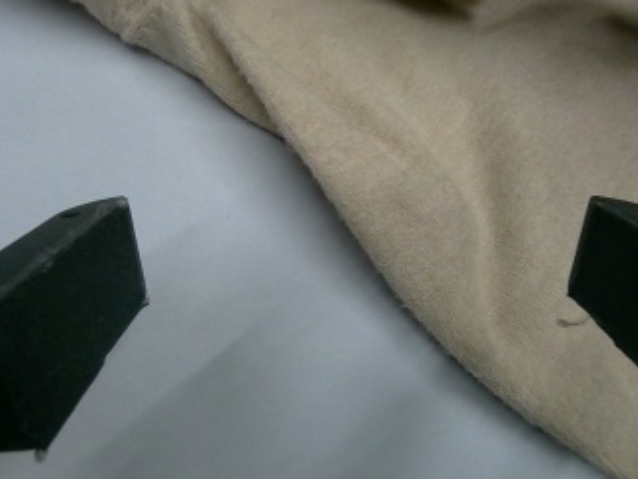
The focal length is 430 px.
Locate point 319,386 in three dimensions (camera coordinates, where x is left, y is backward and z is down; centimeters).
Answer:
(0.0, -11.6, 3.9)

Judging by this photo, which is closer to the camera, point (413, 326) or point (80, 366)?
point (80, 366)

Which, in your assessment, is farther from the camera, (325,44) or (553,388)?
(325,44)

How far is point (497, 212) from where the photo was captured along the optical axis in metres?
0.146

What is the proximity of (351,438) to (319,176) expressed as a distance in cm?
8.0

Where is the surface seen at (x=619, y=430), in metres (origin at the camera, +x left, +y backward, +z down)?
(-0.080, -0.112, 0.051)

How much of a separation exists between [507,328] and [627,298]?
54mm

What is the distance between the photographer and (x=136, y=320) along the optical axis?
120 mm

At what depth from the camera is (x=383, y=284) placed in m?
0.136

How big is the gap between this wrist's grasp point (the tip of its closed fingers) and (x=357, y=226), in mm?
30

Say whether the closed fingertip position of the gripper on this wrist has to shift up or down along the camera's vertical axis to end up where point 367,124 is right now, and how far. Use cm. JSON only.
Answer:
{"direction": "up", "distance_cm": 3.9}

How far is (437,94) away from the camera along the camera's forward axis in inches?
7.08

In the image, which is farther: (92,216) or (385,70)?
(385,70)

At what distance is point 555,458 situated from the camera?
112 millimetres

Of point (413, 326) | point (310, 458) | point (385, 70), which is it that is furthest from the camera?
point (385, 70)

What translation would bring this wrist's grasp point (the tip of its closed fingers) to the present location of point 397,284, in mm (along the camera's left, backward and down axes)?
(-15, -23, 18)

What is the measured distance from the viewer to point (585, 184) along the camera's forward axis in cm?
15.9

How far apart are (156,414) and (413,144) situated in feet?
0.396

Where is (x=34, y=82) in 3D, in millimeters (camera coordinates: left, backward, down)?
(105, -164, -58)

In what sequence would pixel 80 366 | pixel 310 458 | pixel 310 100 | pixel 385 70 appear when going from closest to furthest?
pixel 80 366 < pixel 310 458 < pixel 310 100 < pixel 385 70

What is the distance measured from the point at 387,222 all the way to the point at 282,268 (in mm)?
37

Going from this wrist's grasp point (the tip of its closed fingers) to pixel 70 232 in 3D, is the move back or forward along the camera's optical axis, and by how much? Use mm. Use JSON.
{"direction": "back", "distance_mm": 38}

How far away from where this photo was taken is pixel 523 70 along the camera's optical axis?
19.8cm

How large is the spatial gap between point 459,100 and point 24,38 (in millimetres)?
178

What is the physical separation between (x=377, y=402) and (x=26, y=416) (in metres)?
0.082

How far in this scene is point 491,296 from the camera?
5.06 inches

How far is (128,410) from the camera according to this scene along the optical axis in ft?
0.354
